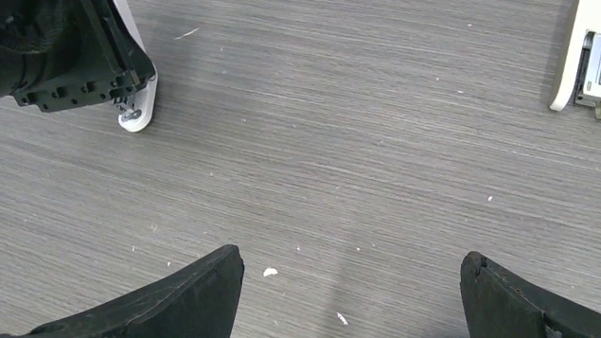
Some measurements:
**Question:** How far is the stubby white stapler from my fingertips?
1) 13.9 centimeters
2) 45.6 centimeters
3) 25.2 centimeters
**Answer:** 3) 25.2 centimeters

